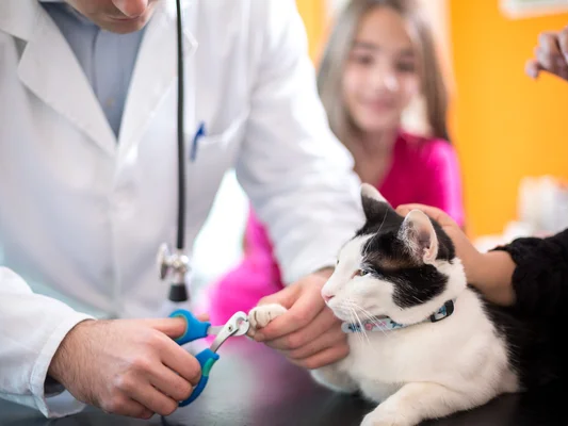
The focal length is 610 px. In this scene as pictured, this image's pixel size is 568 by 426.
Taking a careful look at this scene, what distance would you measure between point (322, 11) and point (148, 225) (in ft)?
5.78

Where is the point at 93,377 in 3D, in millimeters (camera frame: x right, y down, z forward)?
(-187, 162, 601)

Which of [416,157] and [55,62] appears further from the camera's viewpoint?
[416,157]

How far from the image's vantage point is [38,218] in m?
0.85

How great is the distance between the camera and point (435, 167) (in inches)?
64.9

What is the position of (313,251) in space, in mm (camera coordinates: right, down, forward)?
(43, 57, 887)

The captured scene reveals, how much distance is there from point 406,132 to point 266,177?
0.86 meters

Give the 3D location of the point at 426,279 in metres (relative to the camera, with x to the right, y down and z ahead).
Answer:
(0.14, 0.07, 0.61)

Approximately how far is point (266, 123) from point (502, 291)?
48 cm

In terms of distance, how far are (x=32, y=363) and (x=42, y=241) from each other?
0.89 ft

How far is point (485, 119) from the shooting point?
9.12 ft

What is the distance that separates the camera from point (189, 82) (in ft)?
3.04

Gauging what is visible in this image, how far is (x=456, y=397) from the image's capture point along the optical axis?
600 mm

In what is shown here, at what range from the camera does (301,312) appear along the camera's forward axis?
26.2 inches

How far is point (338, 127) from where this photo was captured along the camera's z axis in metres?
1.65

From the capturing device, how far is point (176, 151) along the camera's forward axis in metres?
0.91

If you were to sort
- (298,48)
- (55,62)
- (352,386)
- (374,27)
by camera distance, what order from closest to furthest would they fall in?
(352,386) < (55,62) < (298,48) < (374,27)

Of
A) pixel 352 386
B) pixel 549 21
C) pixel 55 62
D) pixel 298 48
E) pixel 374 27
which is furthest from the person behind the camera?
pixel 549 21

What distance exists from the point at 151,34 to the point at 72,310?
417 mm

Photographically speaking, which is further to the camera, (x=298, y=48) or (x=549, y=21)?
(x=549, y=21)

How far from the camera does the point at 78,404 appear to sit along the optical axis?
0.64 metres

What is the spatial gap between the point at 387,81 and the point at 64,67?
39.6 inches

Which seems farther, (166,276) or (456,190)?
(456,190)
